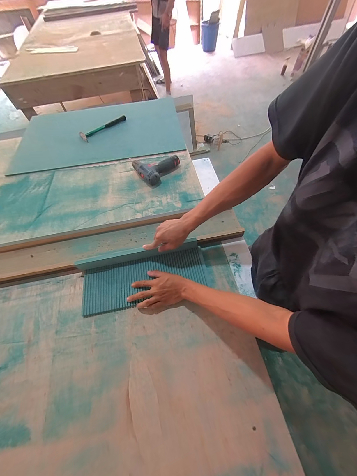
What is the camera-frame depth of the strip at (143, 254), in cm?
60.7
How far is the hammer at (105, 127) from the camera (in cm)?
104.3
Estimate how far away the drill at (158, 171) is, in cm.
84.7
